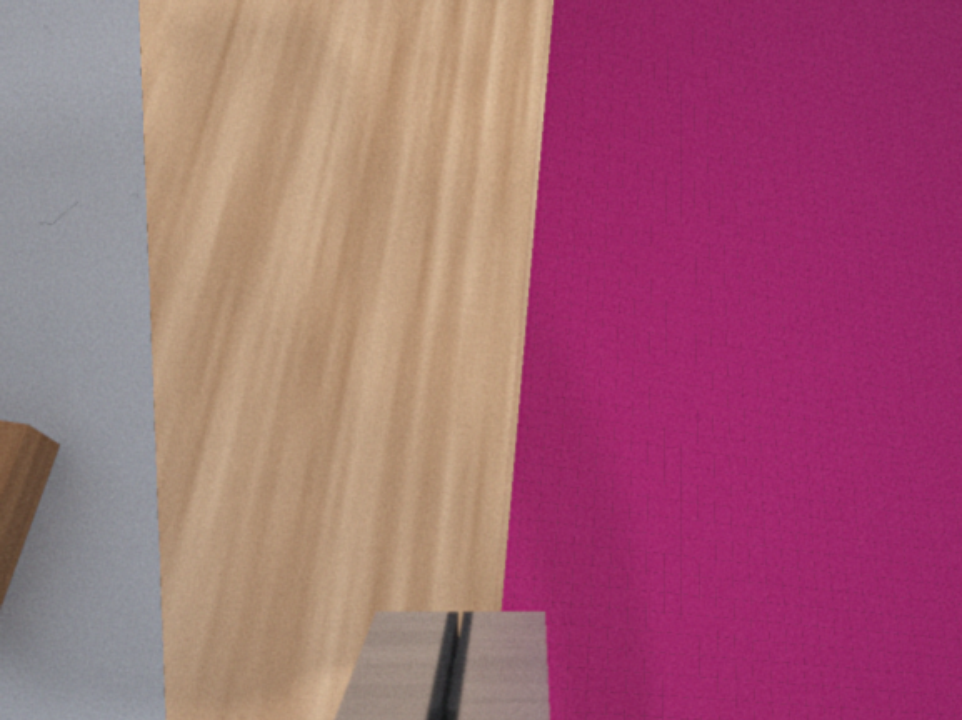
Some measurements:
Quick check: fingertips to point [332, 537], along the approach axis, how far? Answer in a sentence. Depth-wise, along the approach, point [332, 537] lies in front of the fingers by 3.8 cm.
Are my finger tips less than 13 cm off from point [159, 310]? yep
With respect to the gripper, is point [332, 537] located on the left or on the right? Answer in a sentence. The lateral correction needed for point [332, 537] is to the left.
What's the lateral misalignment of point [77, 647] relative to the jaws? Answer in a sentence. Laterally, point [77, 647] lies away from the gripper tips by 7.1 cm to the left.
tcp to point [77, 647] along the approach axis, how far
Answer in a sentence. The forward distance from the fingertips along the approach axis to point [77, 647] is 1.8 cm.
